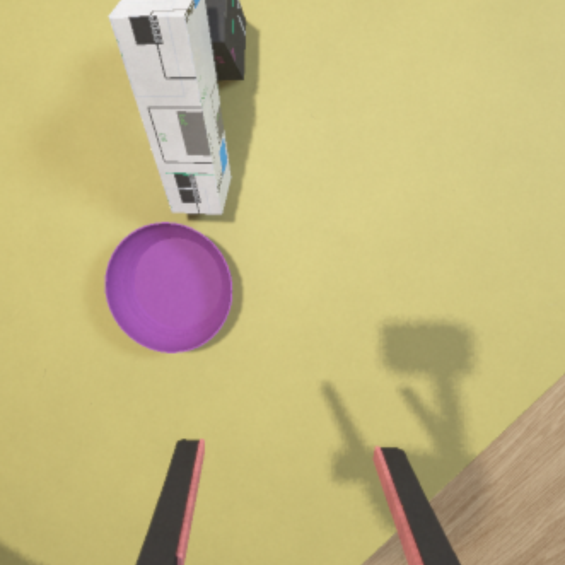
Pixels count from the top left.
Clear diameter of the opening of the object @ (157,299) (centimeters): 10.6
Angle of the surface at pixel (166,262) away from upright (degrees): 90
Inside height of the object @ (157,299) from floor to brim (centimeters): 2.6
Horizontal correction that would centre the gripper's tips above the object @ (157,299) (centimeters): 11.1
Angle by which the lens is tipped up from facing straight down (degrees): 11
